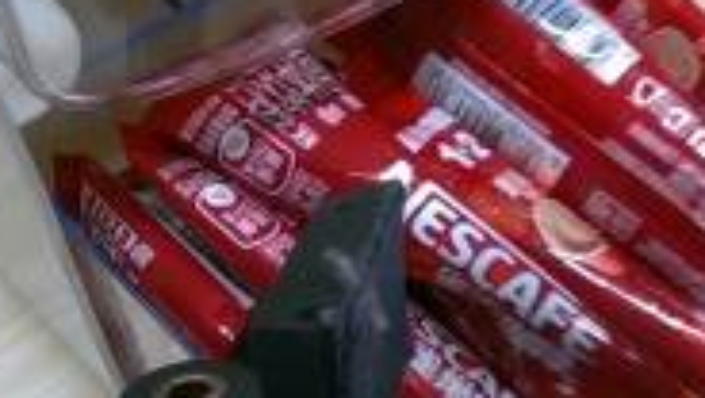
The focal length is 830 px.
Locate any red coffee sticks and estimate the distance from the camera (meters).
(599, 308), 0.11 m
checking depth order, the point at (392, 9) or the point at (691, 384) nearer the camera?
point at (691, 384)
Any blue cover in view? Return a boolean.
false
Order the point at (641, 285) and the point at (369, 86) by distance to the camera: which is closest?
point at (641, 285)
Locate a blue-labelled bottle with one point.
not in frame
